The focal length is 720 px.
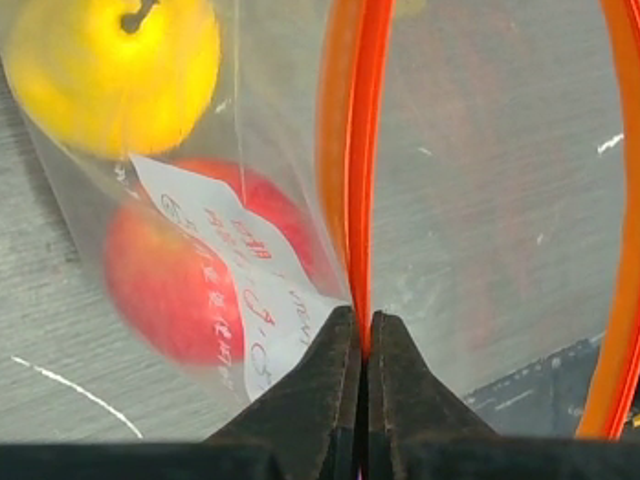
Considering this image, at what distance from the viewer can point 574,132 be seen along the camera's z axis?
0.477 metres

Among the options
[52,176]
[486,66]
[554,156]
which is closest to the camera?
[52,176]

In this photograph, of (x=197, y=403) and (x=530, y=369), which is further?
(x=530, y=369)

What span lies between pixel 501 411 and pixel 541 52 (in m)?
0.252

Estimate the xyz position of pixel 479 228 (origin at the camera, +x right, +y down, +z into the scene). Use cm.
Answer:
(10.2, -0.8, 45.5)

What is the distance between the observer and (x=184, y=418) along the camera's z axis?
38.3 cm

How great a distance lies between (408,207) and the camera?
42.2 cm

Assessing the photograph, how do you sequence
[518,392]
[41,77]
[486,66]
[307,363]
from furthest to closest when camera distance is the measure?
[518,392]
[486,66]
[41,77]
[307,363]

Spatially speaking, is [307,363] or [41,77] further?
[41,77]

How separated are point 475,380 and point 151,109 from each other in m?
0.313

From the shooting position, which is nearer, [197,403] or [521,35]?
[197,403]

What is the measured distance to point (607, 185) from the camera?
510 mm

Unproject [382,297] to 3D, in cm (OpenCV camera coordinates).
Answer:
(3.8, 3.5, 43.0)

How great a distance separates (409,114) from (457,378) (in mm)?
187

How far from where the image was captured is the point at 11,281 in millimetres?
321

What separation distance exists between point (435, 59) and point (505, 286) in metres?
0.166

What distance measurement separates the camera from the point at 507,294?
485 mm

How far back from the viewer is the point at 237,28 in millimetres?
339

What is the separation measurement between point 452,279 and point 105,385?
0.217 metres

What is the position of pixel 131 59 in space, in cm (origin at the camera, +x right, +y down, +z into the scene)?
(-6.8, -6.5, 26.5)

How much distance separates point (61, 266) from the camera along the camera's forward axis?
0.330 meters

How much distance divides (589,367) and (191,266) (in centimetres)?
37.5

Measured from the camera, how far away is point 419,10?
0.389m
